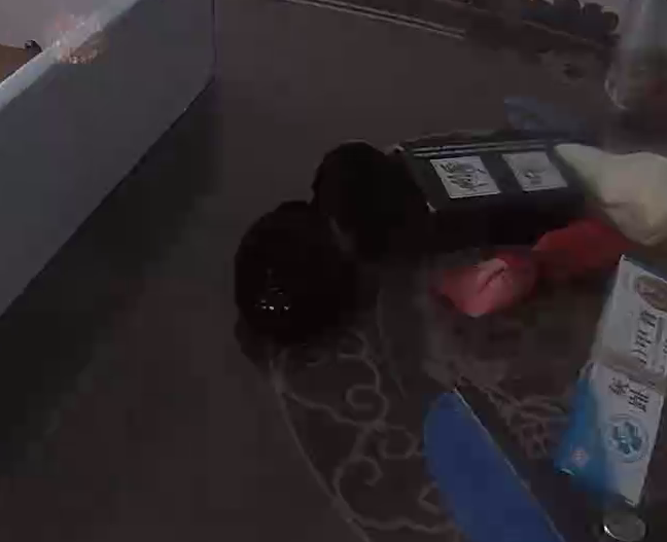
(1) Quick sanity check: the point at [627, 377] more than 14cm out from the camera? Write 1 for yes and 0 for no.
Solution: 1
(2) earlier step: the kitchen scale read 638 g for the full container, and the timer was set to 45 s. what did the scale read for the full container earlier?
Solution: the scale read 638 g.
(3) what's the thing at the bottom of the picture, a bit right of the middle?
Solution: it's a flat blue object with a rounded end.
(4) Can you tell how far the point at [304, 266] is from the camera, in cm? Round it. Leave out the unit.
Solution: 28
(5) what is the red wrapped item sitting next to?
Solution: it's next to the black box with white labels on it.
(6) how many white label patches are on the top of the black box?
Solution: there are two white label patches on it.
